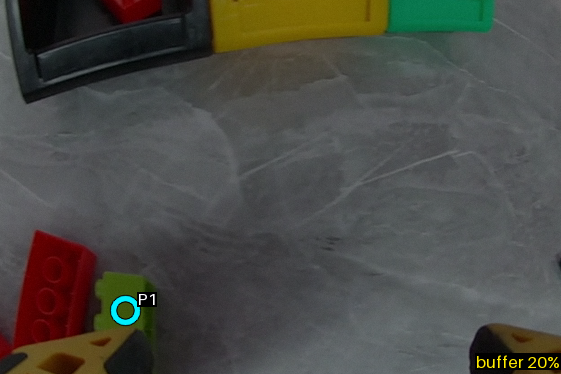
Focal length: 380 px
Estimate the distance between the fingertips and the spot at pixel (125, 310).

Approximately 9.6 cm.

